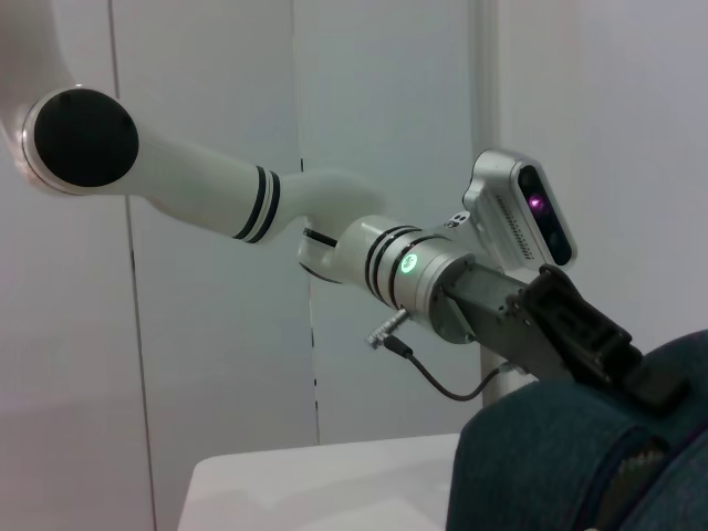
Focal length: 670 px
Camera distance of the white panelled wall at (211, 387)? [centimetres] about 169.1 cm
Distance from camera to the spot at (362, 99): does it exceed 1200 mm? yes
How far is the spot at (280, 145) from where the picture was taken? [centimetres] about 159.1 cm
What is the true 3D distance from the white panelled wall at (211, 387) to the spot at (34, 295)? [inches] about 18.3 in
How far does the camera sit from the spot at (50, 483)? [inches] about 64.9 in
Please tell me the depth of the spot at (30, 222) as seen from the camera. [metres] about 1.551 m
